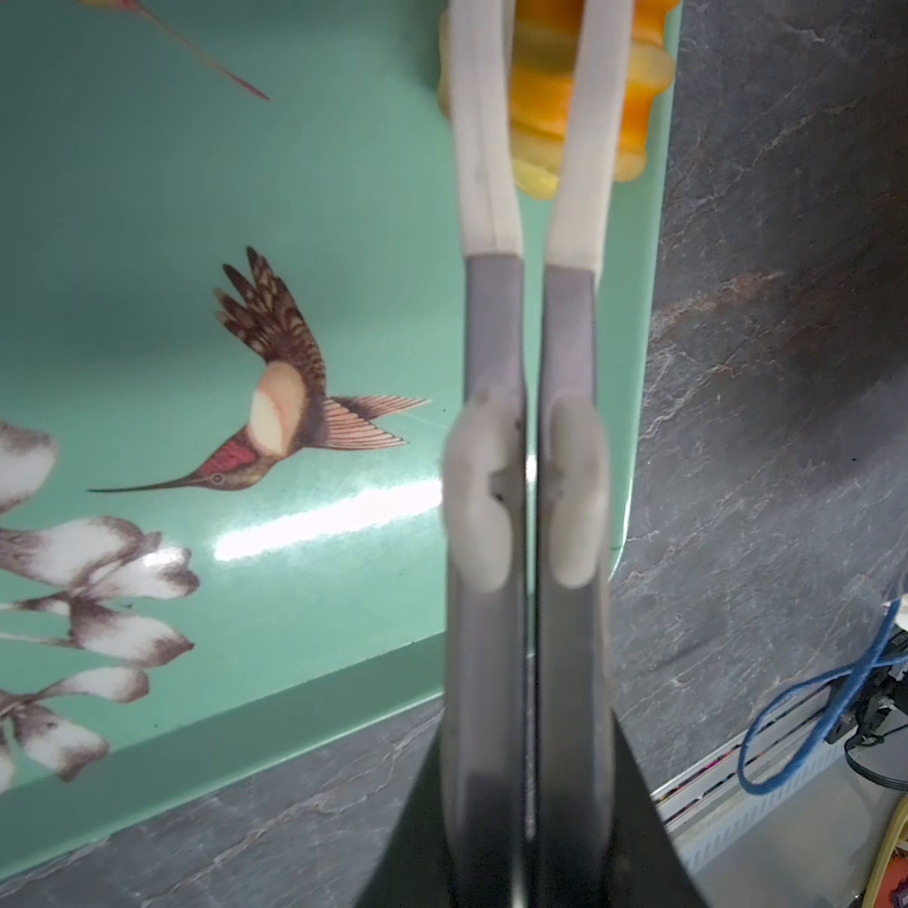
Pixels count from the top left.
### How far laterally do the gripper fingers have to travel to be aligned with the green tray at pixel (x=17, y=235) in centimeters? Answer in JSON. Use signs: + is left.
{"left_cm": 10.0}

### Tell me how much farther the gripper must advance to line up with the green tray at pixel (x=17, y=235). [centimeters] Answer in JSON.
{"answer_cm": 5.1}

